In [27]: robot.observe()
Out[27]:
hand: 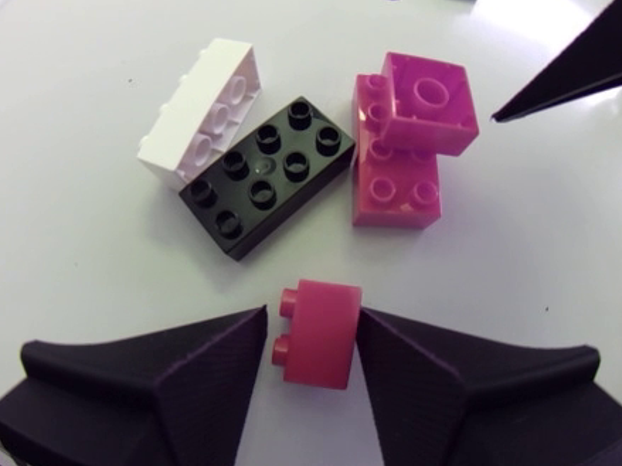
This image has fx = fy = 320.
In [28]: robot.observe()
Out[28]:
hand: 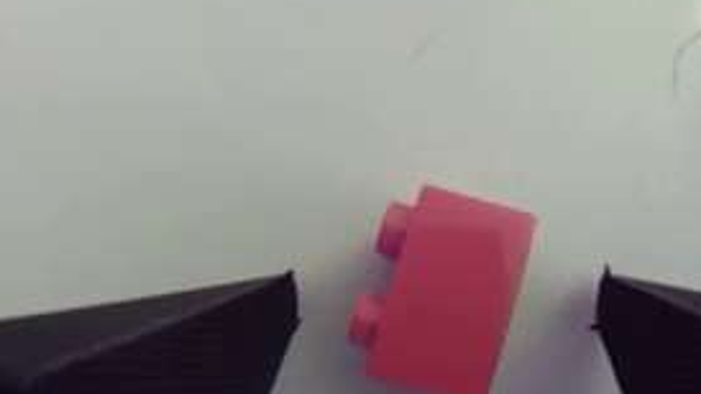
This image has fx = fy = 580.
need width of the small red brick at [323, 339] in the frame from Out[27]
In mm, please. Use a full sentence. Measured across, the small red brick at [323, 339] in the frame from Out[27] comes to 19 mm.
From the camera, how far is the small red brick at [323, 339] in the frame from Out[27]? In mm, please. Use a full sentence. Seen from the camera, the small red brick at [323, 339] in the frame from Out[27] lies at a depth of 88 mm.
